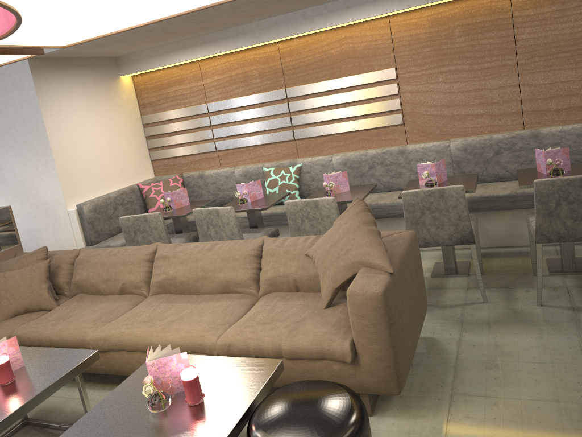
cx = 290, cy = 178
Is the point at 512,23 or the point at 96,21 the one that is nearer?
the point at 96,21

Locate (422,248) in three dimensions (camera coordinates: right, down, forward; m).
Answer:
(1.10, 0.59, 4.24)

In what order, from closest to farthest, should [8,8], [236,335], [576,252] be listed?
[8,8]
[236,335]
[576,252]

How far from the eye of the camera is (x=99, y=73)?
16.7 ft

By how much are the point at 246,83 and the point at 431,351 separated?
3.21 meters

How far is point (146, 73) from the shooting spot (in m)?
5.44

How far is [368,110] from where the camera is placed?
4.59 metres

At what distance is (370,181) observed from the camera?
457 centimetres

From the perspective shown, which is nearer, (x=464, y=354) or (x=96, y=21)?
(x=96, y=21)

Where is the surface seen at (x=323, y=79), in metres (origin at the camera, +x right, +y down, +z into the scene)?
(0.31, -0.93, 4.71)

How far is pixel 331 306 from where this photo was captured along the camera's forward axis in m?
2.52

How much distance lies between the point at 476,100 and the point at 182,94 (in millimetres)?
2931

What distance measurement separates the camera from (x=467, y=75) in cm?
423

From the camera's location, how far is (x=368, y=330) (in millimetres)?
2127

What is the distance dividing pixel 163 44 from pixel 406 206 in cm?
310

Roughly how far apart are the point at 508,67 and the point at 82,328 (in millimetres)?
3659

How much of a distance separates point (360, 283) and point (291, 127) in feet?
9.64

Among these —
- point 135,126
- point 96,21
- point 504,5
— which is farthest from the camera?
point 135,126

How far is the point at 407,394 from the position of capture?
238 centimetres

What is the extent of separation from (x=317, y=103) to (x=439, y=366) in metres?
2.81

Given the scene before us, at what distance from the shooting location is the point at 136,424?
1822 mm

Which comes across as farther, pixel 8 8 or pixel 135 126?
pixel 135 126

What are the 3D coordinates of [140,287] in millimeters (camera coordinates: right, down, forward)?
(-960, 693, 3208)
